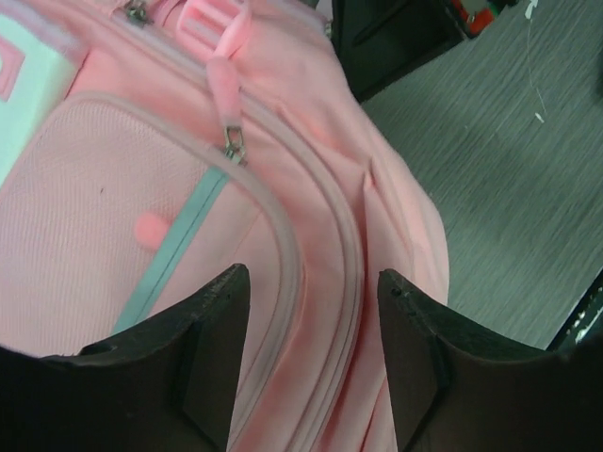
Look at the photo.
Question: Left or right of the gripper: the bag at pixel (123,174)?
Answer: left

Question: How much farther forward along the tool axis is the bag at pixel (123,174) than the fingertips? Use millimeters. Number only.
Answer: 60

